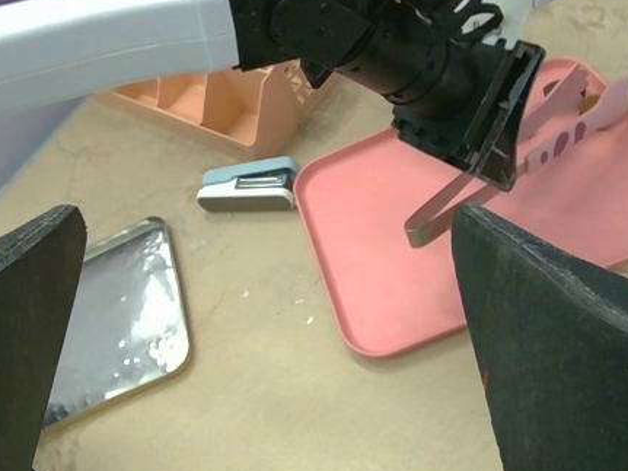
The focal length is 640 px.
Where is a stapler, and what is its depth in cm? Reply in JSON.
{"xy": [249, 185], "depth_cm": 63.5}
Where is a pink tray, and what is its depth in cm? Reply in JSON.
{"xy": [614, 200], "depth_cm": 51.3}
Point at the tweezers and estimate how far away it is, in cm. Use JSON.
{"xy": [602, 113], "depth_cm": 54.2}
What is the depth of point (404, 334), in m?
0.508
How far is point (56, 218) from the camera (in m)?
0.133
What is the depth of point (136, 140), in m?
0.789
